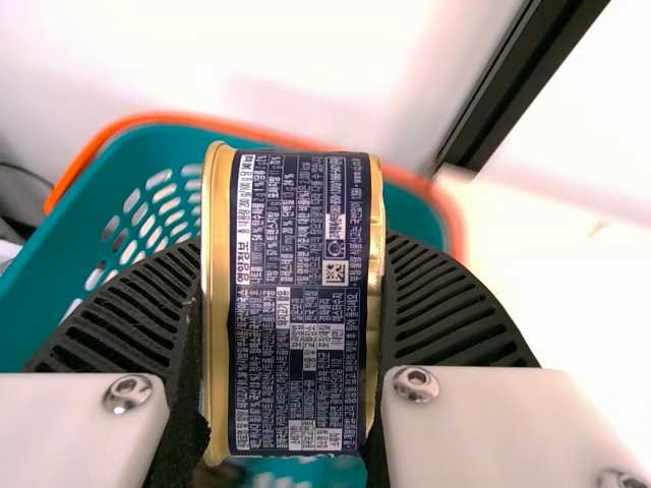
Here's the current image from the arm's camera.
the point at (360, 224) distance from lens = 0.105m.
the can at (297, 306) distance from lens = 0.105m.
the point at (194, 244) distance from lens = 0.119m.
